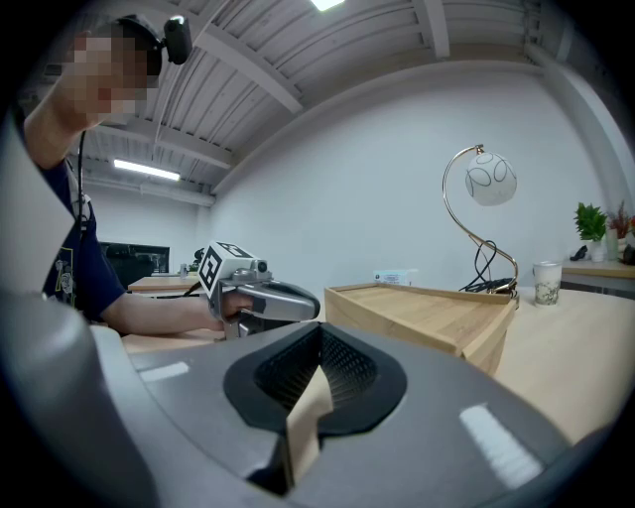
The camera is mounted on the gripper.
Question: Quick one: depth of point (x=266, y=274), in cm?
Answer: 24.2 centimetres.

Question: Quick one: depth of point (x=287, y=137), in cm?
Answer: 152.1 centimetres.

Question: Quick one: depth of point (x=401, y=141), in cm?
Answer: 88.2 centimetres.

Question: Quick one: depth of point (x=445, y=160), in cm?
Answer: 73.2 centimetres.

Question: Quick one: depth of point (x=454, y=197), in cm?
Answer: 74.2 centimetres.

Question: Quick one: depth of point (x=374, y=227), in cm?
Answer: 101.8 centimetres.

